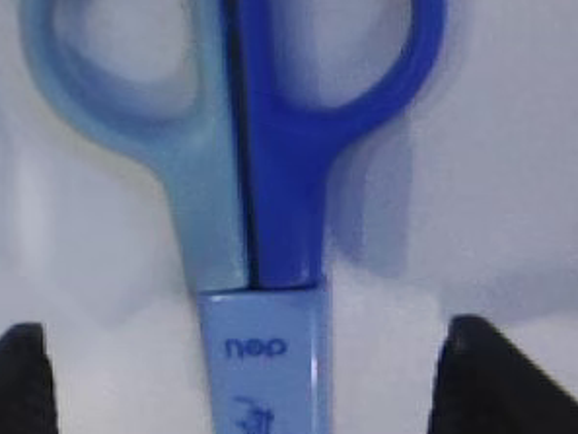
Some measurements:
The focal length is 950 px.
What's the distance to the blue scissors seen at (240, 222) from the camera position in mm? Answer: 129 mm
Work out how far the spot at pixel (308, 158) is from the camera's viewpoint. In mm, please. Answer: 125 mm
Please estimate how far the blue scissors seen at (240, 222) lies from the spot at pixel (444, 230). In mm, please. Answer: 29 mm
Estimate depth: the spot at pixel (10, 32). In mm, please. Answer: 125 mm
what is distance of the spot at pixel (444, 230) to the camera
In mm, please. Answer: 135 mm
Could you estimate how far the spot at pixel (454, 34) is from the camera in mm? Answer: 123 mm
